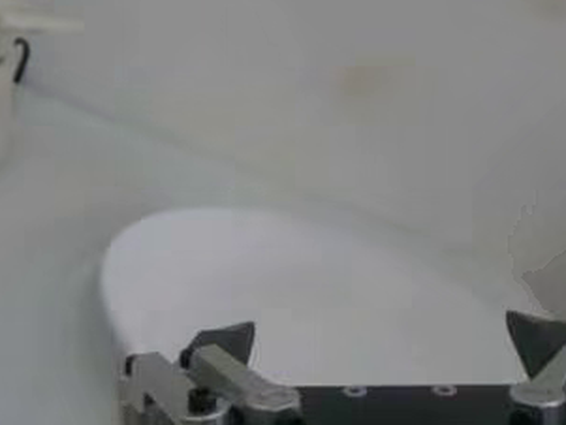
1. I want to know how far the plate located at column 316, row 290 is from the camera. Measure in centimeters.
46.2
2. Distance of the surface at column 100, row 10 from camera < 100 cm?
Yes
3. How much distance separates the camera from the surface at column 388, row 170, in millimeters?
699
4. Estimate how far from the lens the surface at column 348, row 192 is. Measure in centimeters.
71.0
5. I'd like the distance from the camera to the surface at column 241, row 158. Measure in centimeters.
71.1
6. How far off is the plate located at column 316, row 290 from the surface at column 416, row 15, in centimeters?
34.9
